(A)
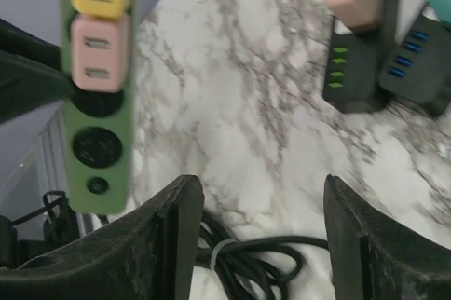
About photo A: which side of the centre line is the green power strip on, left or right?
left
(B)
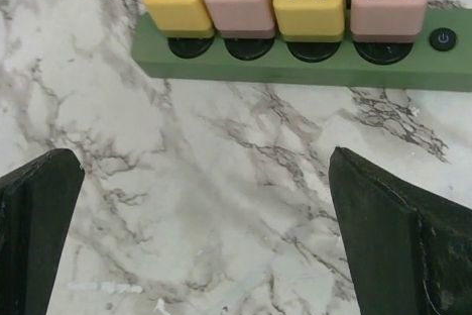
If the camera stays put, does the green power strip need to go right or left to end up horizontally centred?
left
